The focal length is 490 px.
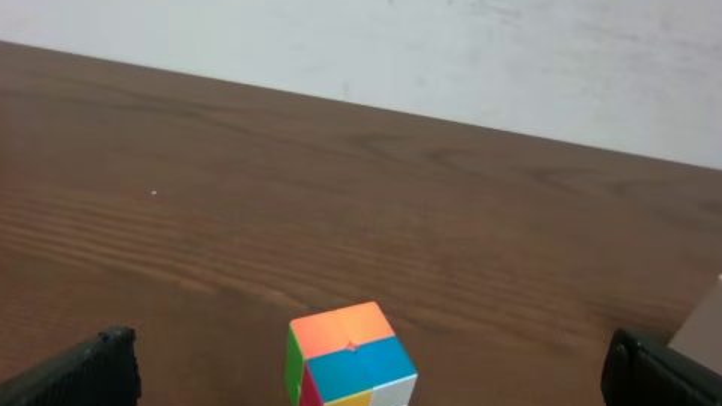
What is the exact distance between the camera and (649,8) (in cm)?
51.1

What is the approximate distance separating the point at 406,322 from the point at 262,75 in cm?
38.7

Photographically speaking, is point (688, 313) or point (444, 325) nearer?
point (444, 325)

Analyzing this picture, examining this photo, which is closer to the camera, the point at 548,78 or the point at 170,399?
the point at 170,399

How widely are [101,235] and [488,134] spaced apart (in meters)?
0.431

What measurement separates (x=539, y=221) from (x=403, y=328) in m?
0.199

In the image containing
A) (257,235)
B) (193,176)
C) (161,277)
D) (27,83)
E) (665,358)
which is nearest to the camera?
(665,358)

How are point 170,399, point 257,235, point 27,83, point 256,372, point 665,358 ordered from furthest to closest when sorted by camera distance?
point 27,83
point 257,235
point 256,372
point 170,399
point 665,358

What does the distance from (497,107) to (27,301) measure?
0.502 meters

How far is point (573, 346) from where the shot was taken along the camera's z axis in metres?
0.332

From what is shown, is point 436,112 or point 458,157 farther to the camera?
point 436,112

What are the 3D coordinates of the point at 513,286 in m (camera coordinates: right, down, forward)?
(0.116, 0.063, 0.373)

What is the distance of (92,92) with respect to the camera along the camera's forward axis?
53.0 centimetres

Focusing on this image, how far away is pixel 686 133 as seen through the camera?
58.7cm

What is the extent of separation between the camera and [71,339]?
27.7cm

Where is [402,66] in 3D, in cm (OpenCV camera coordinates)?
(4.9, -16.1, 57.2)

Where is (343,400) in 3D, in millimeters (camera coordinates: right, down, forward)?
(-8, 87, 219)

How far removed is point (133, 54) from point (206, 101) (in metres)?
0.135

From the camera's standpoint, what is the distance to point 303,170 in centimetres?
46.3

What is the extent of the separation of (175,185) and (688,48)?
55.8 cm

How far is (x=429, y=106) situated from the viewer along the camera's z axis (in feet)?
1.957

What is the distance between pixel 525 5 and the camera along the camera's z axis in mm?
521

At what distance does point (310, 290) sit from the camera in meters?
0.338
